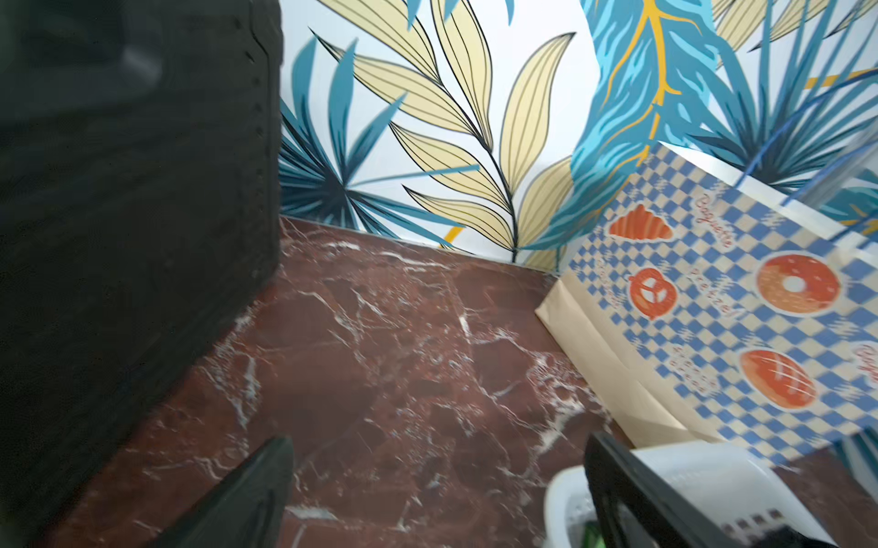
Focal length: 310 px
From the fingertips, the distance to the white perforated basket seen at (733, 487) comes to 14.6 in.
Only counting the approach direction, the black case seen at (141, 134) is forward of the fingertip plane by 4.3 in.
Depth aside, aligning with the black case seen at (141, 134) needs a move of 6.0 in to the left and 3.0 in up.
